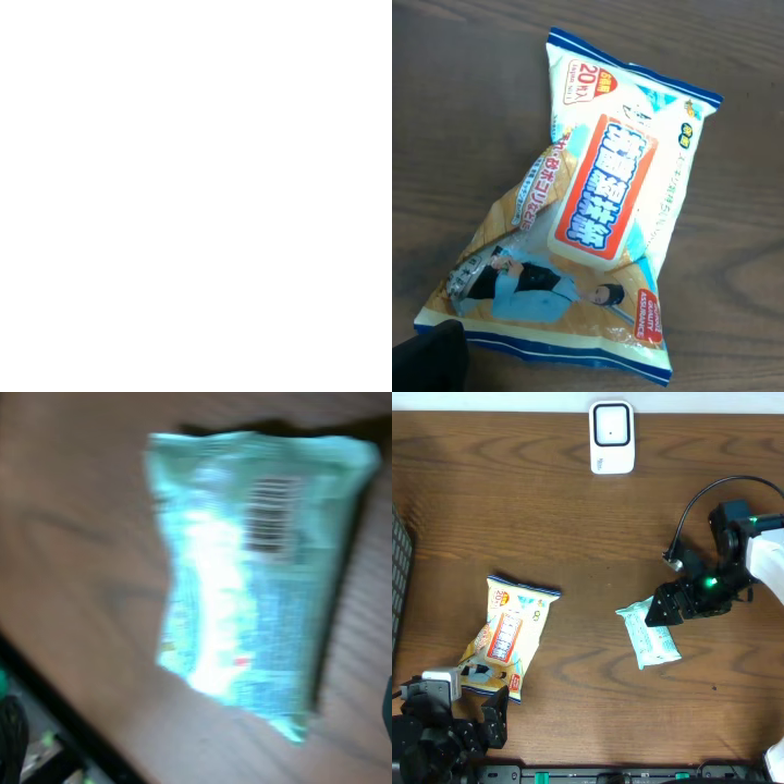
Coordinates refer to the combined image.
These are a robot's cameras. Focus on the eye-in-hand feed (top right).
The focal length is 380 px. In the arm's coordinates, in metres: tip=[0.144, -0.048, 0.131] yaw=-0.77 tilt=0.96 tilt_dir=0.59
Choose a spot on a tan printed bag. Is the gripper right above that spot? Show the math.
Tan printed bag: at (537, 289)
Spot straight below the gripper: (570, 376)
Gap right in the image ~ -0.026 m
Gap up in the image ~ 0.041 m
Image right, in the arm's axes = (cos(yaw), sin(yaw)) = (cos(-0.77), sin(-0.77)) = (0.718, -0.696)
Image up, in the arm's axes = (-sin(yaw), cos(yaw)) = (0.696, 0.718)
Move = gap right * image right + gap up * image up = -0.026 * (0.718, -0.696) + 0.041 * (0.696, 0.718) = (0.010, 0.048) m
Target = tip + move = (0.144, -0.048) + (0.010, 0.048) = (0.154, 0.000) m
Length of the move = sqrt(0.010**2 + 0.048**2) = 0.049 m
Lined up (within 0.02 m)? 0.049 >= 0.02, so no
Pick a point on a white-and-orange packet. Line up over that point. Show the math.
White-and-orange packet: at (617, 174)
Spot straight below the gripper: (570, 376)
Gap right in the image ~ 0.012 m
Gap up in the image ~ 0.112 m
Image right, in the arm's axes = (cos(yaw), sin(yaw)) = (cos(-0.77), sin(-0.77)) = (0.718, -0.696)
Image up, in the arm's axes = (-sin(yaw), cos(yaw)) = (0.696, 0.718)
Move = gap right * image right + gap up * image up = 0.012 * (0.718, -0.696) + 0.112 * (0.696, 0.718) = (0.087, 0.072) m
Target = tip + move = (0.144, -0.048) + (0.087, 0.072) = (0.231, 0.024) m
Length of the move = sqrt(0.087**2 + 0.072**2) = 0.113 m
Lined up to begin with (within 0.02 m)? 0.113 >= 0.02, so no
